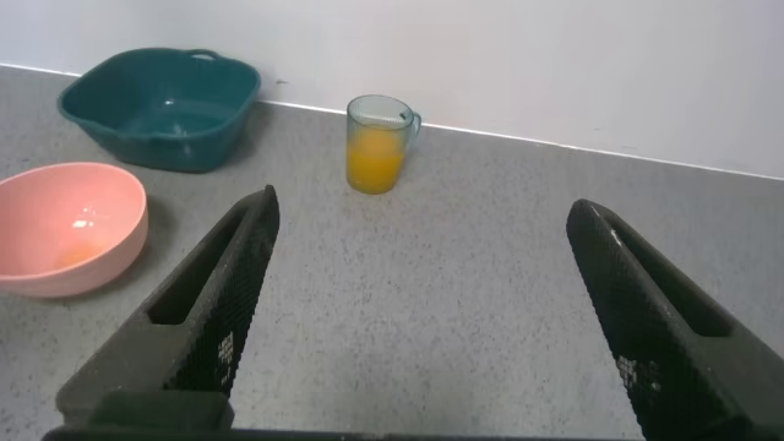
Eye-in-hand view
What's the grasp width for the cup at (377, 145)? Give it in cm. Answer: Approx. 8cm.
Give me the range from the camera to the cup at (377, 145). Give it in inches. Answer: Approx. 19in.
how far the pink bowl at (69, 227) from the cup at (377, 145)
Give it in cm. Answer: Approx. 34cm.
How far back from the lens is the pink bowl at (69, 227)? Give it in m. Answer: Approx. 0.41m.
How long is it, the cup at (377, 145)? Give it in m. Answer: Approx. 0.13m.
